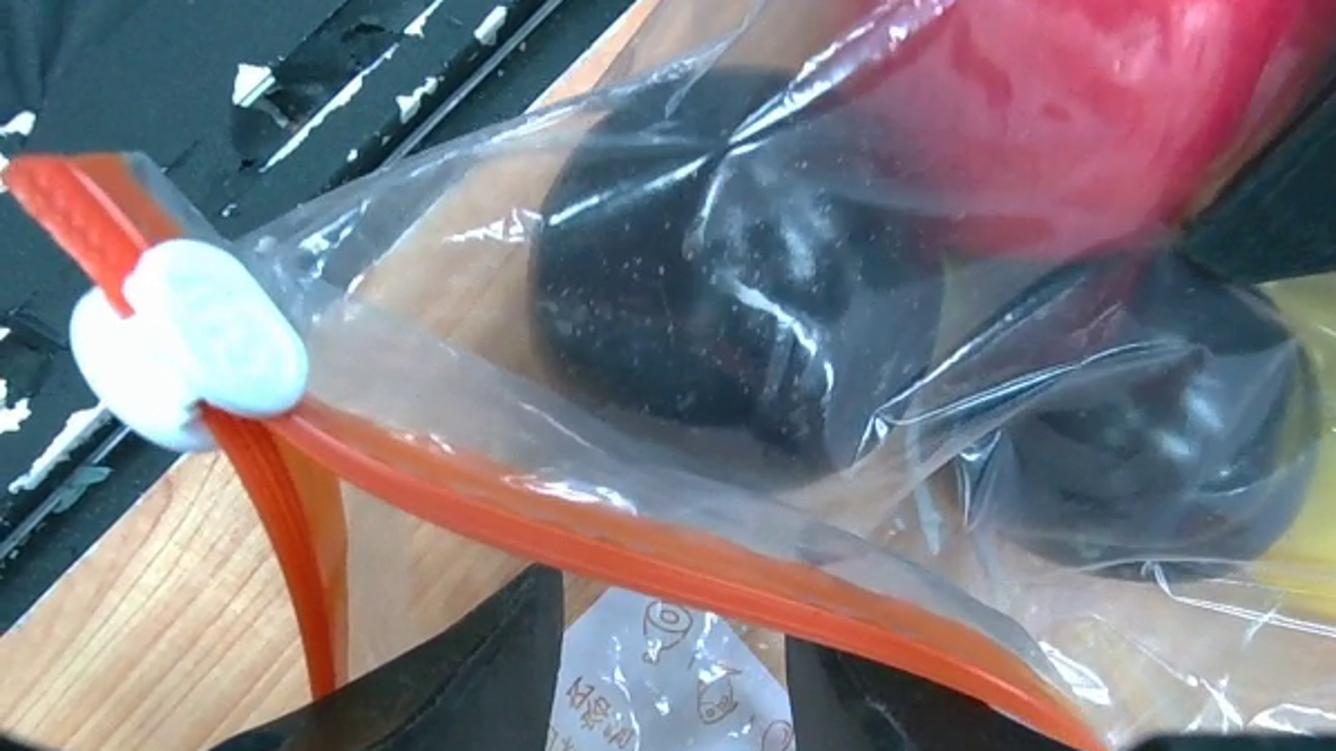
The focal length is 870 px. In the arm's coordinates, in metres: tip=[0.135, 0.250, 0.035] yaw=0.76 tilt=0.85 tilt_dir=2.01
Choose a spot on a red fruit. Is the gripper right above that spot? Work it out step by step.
Red fruit: at (1075, 88)
Going straight down, the gripper lands at: (633, 564)
Offset right in the image ≈ 0.058 m
Offset up in the image ≈ 0.081 m
Image right, in the arm's axes = (cos(yaw), sin(yaw)) = (cos(0.76), sin(0.76)) = (0.725, 0.689)
Image up, in the arm's axes = (-sin(yaw), cos(yaw)) = (-0.689, 0.725)
Move = offset right × image right + offset up × image up = 0.058 × (0.725, 0.689) + 0.081 × (-0.689, 0.725) = (-0.014, 0.099) m
Goal = tip + move = (0.135, 0.250) + (-0.014, 0.099) = (0.121, 0.349) m
Distance to move = √((-0.014)² + 0.099²) = 0.100 m
Lined up (within 0.02 m)? 0.100 ≥ 0.02, so no
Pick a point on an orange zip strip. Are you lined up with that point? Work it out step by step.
Orange zip strip: at (463, 492)
Going straight down, the gripper lands at: (633, 564)
Offset right in the image ≈ -0.037 m
Offset up in the image ≈ 0.022 m
Image right, in the arm's axes = (cos(yaw), sin(yaw)) = (cos(0.76), sin(0.76)) = (0.725, 0.689)
Image up, in the arm's axes = (-sin(yaw), cos(yaw)) = (-0.689, 0.725)
Move = offset right × image right + offset up × image up = -0.037 × (0.725, 0.689) + 0.022 × (-0.689, 0.725) = (-0.042, -0.010) m
Goal = tip + move = (0.135, 0.250) + (-0.042, -0.010) = (0.093, 0.240) m
Distance to move = √((-0.042)² + (-0.010)²) = 0.043 m
Lined up (within 0.02 m)? 0.043 ≥ 0.02, so no
